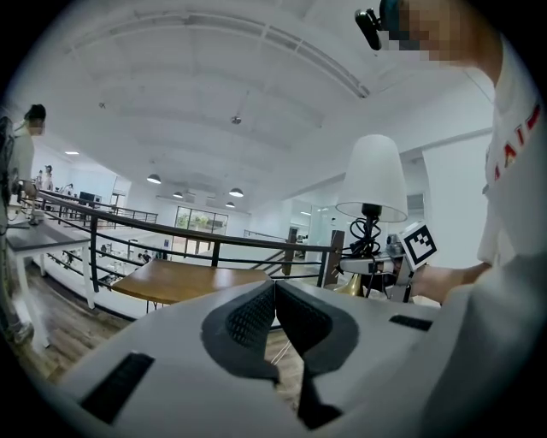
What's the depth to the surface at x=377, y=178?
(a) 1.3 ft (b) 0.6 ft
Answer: b
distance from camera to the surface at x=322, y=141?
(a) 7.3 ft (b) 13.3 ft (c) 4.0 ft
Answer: a
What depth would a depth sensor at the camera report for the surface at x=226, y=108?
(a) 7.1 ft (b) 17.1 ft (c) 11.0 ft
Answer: a
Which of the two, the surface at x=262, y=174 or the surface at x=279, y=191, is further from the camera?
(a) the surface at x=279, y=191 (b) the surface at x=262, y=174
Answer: b
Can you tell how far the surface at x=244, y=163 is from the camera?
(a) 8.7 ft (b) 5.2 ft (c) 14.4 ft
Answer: c
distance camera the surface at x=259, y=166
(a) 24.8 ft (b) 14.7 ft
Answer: b
